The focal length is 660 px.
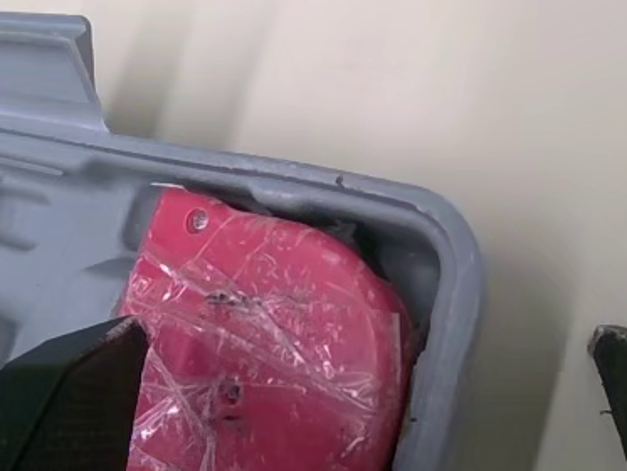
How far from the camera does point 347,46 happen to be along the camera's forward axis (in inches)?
5.63

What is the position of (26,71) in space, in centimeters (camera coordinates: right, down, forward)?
(-6.0, -3.4, 14.1)

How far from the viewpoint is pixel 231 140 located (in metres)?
0.149

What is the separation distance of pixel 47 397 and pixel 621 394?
0.244 ft

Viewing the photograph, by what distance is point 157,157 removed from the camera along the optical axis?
0.427 ft

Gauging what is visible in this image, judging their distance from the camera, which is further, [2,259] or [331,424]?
[2,259]

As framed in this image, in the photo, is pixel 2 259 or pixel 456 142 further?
pixel 2 259

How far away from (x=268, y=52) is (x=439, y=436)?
9.6 centimetres

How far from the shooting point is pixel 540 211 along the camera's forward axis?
11.3 centimetres

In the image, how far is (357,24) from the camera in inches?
5.65

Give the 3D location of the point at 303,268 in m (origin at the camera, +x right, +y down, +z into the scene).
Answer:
(-0.002, 0.006, 0.108)

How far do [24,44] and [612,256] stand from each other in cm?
11.9

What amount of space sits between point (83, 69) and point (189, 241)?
4.1 centimetres

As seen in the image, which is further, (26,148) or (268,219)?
(26,148)

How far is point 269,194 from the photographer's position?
0.382 ft

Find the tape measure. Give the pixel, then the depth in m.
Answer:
[256, 377], 0.105 m

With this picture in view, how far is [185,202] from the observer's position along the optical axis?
0.124 meters

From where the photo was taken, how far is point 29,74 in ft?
0.460
